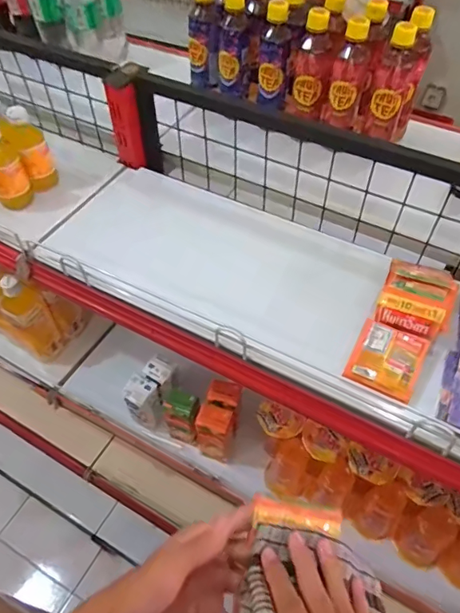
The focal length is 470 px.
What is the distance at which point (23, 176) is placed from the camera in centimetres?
70.2

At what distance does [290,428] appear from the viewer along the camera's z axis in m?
0.70

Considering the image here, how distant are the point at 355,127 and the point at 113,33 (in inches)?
21.97

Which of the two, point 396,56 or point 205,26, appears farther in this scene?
point 205,26

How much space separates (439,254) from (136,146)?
1.626ft

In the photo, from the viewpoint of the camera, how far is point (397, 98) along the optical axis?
27.87 inches

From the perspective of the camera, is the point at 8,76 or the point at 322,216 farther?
the point at 8,76

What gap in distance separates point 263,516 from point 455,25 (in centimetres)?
244.2

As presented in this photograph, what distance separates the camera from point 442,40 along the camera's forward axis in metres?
2.15

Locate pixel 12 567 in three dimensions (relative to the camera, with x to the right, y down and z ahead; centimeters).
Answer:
(-65.1, 78.0, 140.1)

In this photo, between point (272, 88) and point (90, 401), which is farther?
point (90, 401)

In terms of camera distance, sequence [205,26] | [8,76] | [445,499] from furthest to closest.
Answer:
[8,76], [205,26], [445,499]

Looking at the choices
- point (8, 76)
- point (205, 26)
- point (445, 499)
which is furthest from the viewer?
point (8, 76)

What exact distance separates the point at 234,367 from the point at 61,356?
0.39 meters

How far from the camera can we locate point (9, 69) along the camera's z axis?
848 mm

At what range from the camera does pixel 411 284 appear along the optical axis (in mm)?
563

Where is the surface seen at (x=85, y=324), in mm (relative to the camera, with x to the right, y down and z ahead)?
(-288, 36, 938)

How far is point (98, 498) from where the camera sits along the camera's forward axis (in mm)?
1433

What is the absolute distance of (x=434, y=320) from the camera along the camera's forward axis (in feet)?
1.78

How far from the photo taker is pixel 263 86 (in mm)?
788

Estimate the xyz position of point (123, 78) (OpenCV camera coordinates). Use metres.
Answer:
(-0.157, -0.335, 0.688)

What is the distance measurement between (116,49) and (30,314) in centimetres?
60.4

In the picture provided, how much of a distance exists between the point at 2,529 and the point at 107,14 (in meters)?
1.43
